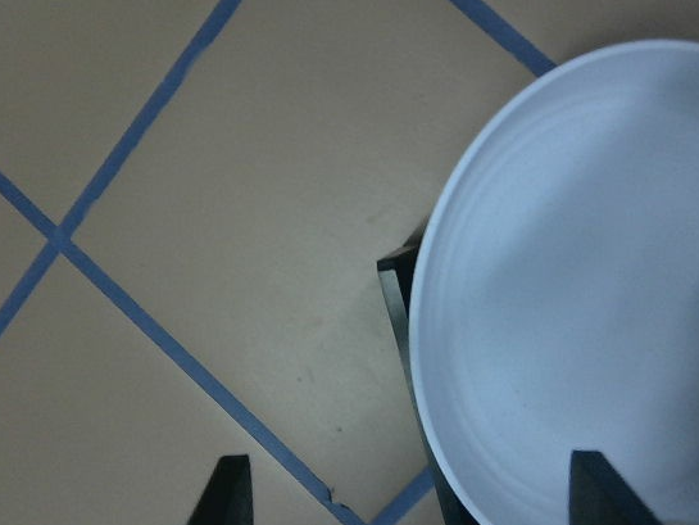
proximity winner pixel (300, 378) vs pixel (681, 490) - Pixel (681, 490).
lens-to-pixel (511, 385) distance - 260 mm.
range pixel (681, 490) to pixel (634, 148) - 146 mm.
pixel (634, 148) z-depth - 241 mm.
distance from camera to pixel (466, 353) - 251 mm.
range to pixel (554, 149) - 239 mm.
